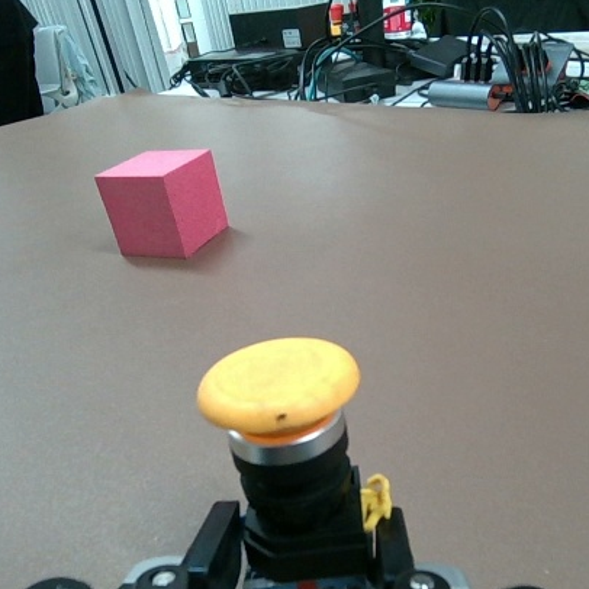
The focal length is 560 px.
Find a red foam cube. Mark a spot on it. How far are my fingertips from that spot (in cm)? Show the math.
Where the fingertips would meet: at (307, 558), depth ≈ 16.4 cm
Red foam cube: at (161, 195), depth ≈ 36.8 cm
Ahead = object depth − fingertip depth = 36.8 − 16.4 = 20.4 cm
Right of the fingertips ≈ -10.8 cm
Down from the fingertips ≈ -16.1 cm
Distance = √(ahead² + right² + down²) = √(20.4² + (-10.8)² + (-16.1)²) = 28.1 cm
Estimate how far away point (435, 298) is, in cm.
30.8
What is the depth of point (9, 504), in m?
0.217
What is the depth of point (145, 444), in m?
0.237
